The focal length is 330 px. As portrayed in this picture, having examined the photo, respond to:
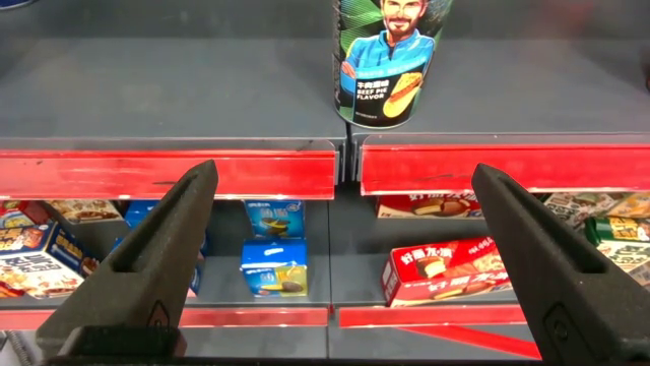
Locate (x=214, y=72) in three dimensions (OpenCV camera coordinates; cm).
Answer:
(-9.7, -9.8, 29.7)

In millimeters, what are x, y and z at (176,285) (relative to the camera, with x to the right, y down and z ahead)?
(-39, 27, 88)

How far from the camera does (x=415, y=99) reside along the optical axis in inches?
10.14

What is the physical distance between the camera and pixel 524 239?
0.302ft

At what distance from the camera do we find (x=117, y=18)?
0.35 meters

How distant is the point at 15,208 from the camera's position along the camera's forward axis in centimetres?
55.1

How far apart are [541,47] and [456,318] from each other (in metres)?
0.46

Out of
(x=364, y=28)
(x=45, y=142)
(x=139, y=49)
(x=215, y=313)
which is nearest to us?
(x=364, y=28)

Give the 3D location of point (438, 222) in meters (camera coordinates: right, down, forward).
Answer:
(0.230, 0.080, 0.664)

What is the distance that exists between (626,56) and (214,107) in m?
0.39

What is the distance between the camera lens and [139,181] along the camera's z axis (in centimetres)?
25.2

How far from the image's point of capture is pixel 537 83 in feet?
0.97

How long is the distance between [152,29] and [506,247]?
1.224 ft

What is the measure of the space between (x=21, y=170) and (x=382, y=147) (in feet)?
0.88

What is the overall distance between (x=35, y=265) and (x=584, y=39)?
747 mm

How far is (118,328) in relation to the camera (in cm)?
6.2

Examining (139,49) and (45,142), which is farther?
(139,49)

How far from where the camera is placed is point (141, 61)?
0.999 ft

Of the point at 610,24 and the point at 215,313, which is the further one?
the point at 215,313

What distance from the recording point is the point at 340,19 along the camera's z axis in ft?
0.69

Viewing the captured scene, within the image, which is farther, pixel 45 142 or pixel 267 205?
pixel 267 205

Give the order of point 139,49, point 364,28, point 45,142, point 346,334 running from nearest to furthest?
point 364,28, point 45,142, point 139,49, point 346,334

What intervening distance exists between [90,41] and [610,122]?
472mm
